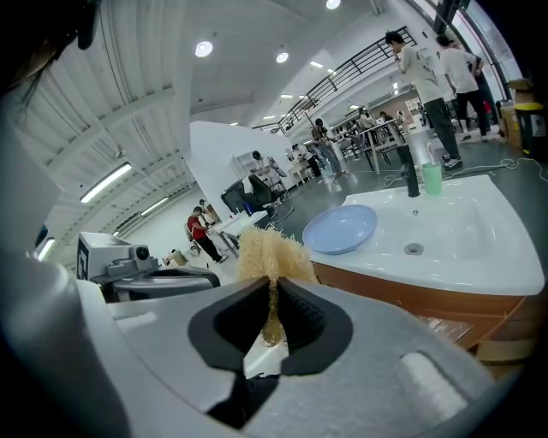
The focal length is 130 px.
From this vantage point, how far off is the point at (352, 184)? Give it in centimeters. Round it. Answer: 204 centimeters
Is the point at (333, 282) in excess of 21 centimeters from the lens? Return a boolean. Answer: True
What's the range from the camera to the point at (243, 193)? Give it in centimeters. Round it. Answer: 244 centimeters
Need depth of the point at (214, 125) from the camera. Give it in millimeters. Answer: 3108 millimeters
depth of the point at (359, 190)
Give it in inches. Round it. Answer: 67 inches
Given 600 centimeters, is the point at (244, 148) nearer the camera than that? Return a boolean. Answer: True
